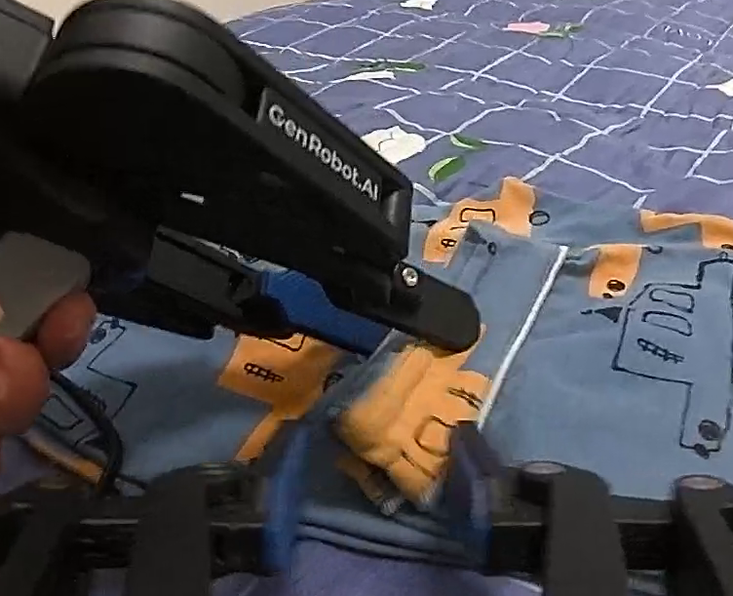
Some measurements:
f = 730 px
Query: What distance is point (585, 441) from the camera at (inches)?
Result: It's about 7.3in away.
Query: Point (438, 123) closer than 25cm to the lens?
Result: no
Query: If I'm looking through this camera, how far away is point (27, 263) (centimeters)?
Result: That's 14.7cm.
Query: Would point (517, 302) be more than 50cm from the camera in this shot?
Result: no
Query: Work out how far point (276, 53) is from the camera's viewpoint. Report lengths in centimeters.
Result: 62.3cm, roughly.
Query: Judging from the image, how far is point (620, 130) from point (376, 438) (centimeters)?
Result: Close to 33.0cm.
